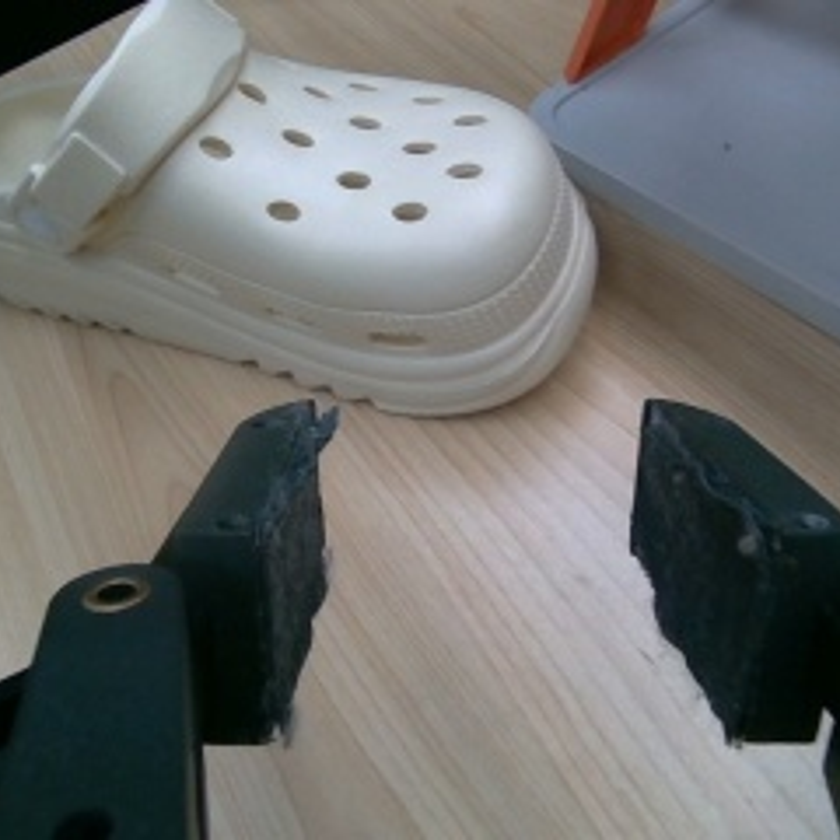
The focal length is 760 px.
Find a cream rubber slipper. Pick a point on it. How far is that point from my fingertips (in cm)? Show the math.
Where the fingertips would meet: at (478, 463), depth ≈ 11.2 cm
Cream rubber slipper: at (309, 218), depth ≈ 20.6 cm
Forward = object depth - fingertip depth = 20.6 - 11.2 = 9.4 cm
Right of the fingertips ≈ -3.8 cm
Down from the fingertips ≈ -6.1 cm
Distance = sqrt(forward^2 + right^2 + down^2) = sqrt(9.4^2 + (-3.8)^2 + (-6.1)^2) = 11.8 cm
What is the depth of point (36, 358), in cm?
29.2
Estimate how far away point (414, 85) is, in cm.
23.7
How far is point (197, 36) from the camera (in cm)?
21.1
